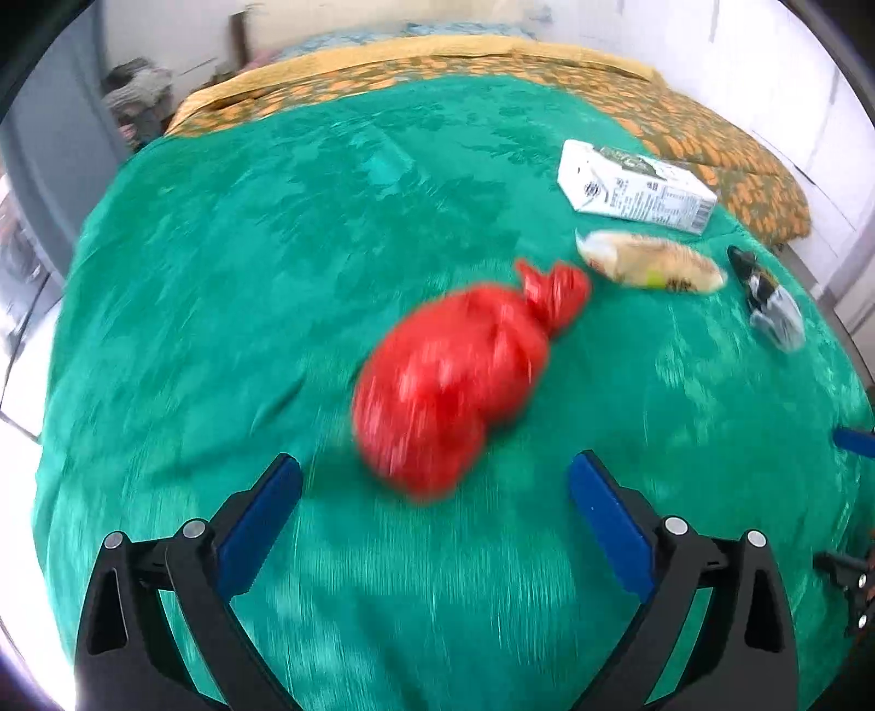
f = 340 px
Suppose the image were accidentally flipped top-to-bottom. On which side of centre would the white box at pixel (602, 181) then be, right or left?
right
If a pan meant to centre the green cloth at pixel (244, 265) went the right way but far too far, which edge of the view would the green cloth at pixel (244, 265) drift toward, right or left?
right
